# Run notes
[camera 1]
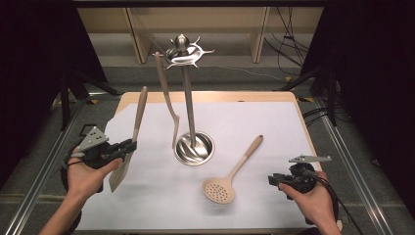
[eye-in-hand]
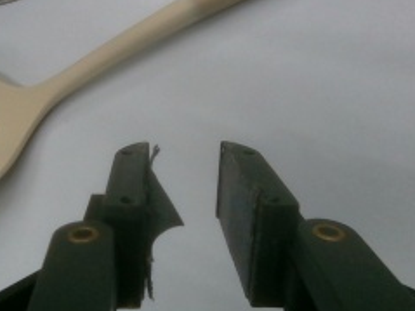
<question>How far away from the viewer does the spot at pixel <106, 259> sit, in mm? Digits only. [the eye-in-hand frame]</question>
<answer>63</answer>
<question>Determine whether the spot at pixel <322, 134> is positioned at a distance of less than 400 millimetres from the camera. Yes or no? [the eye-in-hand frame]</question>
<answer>yes</answer>
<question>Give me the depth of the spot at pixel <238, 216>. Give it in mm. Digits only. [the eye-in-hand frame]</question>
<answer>87</answer>
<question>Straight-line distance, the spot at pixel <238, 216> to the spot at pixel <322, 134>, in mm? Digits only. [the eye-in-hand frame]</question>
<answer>117</answer>
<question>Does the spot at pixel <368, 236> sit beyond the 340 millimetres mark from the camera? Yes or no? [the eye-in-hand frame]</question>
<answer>no</answer>
